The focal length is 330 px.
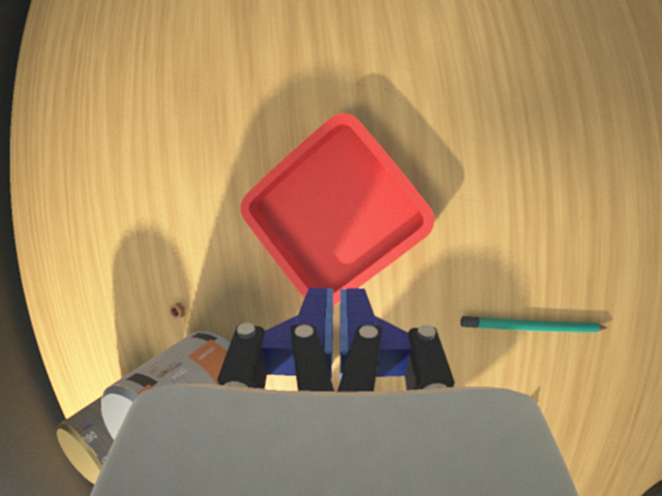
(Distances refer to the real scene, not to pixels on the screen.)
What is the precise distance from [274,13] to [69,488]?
0.775 meters

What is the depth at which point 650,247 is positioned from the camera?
17.4cm

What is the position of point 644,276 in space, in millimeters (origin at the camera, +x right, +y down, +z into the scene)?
(245, 22, 178)

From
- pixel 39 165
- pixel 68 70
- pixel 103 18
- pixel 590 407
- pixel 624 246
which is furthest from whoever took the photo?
pixel 39 165

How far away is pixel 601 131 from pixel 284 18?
251 millimetres

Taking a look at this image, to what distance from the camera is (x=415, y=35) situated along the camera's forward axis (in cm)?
19.6

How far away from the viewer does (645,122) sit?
0.161 metres

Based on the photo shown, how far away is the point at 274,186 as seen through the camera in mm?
229

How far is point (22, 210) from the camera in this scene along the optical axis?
0.327 m

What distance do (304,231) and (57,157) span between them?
1.069ft

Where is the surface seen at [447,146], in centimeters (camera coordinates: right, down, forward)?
(7.6, -6.7, 20.4)

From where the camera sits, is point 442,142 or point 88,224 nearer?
point 442,142

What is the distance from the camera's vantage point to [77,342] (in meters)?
0.327

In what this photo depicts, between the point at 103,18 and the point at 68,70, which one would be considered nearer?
the point at 103,18

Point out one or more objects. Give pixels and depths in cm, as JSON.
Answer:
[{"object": "nut", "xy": [174, 311], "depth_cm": 27.1}, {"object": "tray", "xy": [336, 209], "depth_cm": 22.4}, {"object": "pen", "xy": [530, 324], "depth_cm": 20.0}]

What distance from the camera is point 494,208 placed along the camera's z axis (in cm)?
20.3

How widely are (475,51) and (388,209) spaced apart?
0.130 meters

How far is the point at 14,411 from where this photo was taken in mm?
317
